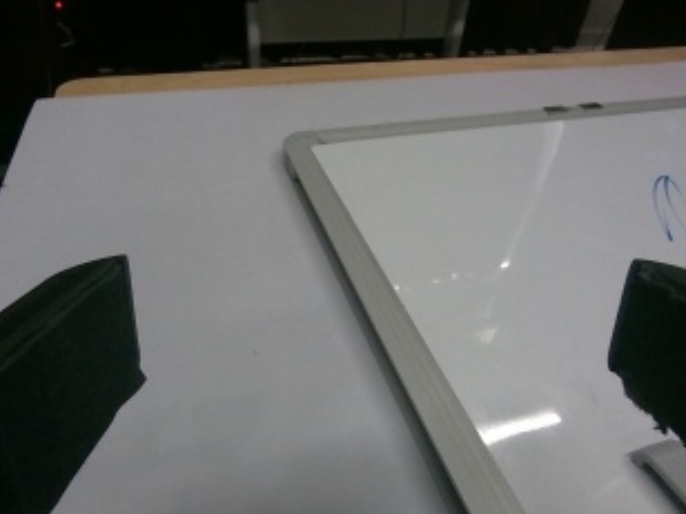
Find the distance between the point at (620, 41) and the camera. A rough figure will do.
135 cm
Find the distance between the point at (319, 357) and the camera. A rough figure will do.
20 cm
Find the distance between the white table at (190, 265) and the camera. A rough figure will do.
23 cm
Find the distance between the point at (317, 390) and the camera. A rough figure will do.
19 cm
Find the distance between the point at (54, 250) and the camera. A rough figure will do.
24 cm
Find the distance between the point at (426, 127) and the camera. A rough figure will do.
34 cm
